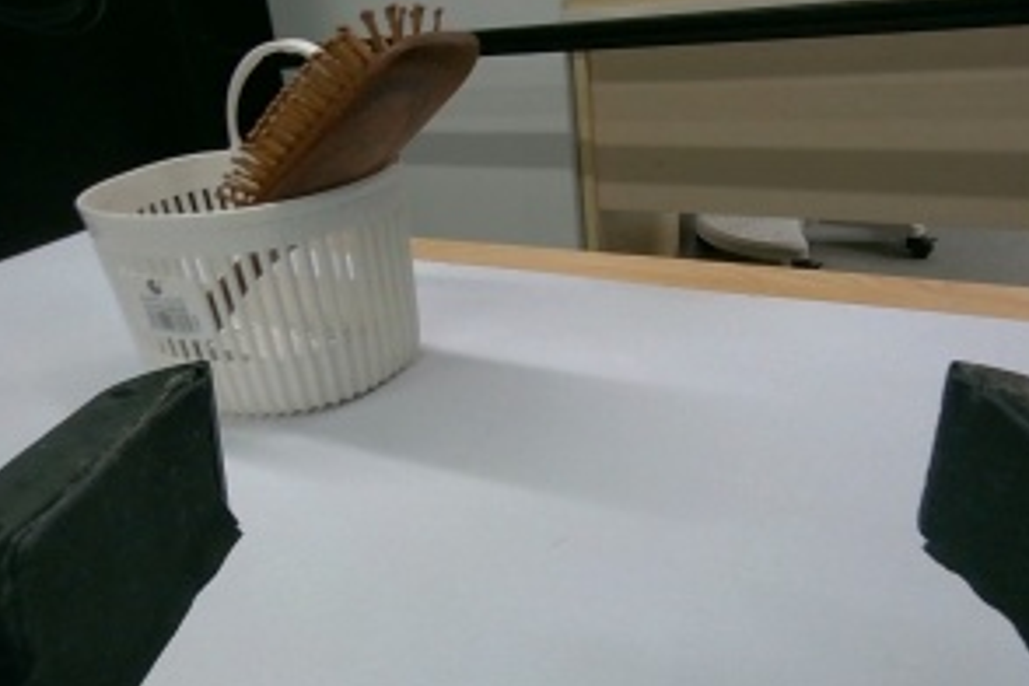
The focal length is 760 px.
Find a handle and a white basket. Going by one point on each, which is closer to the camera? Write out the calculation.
Handle: pixel (278, 47), depth ≈ 37.3 cm
White basket: pixel (264, 288), depth ≈ 31.9 cm
Depths: 31.9 < 37.3
Answer: white basket
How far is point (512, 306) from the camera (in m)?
0.44
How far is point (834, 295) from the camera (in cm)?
45.2
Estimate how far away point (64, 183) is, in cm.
148.6
